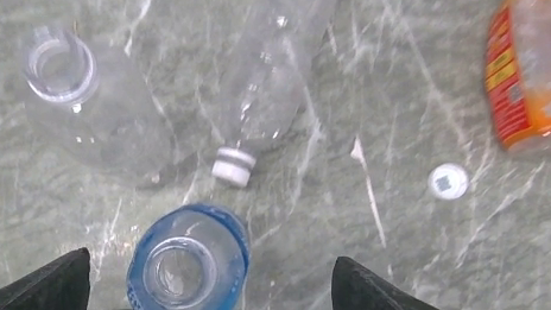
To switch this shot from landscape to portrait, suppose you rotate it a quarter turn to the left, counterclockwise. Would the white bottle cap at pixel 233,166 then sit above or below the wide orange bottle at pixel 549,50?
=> Below
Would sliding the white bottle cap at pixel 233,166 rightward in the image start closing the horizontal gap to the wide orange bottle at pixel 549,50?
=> Yes
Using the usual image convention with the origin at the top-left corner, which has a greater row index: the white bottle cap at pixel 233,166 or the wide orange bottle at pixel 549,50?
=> The white bottle cap
